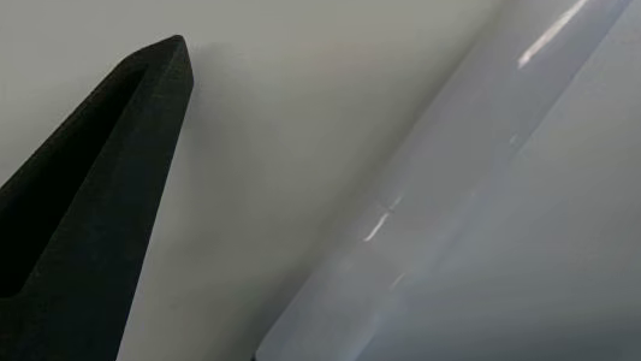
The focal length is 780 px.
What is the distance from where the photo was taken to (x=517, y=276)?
0.13m

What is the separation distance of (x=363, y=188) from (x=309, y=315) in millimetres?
22

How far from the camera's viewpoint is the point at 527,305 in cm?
12.7

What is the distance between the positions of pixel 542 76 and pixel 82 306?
2.90 inches

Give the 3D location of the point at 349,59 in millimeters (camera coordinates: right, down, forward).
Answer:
(5, -20, 129)

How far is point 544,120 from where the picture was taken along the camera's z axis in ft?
0.41

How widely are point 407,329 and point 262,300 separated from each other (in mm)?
24

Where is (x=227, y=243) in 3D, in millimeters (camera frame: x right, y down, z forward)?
(-15, 10, 135)

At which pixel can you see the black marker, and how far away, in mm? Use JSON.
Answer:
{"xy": [557, 29], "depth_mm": 118}

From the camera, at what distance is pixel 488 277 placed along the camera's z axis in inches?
5.03

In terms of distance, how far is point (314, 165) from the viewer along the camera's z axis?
0.13 meters

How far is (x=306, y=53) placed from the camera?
13.1 centimetres

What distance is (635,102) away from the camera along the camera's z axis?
4.84 inches

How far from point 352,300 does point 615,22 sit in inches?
2.42

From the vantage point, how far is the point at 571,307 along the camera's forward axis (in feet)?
0.41
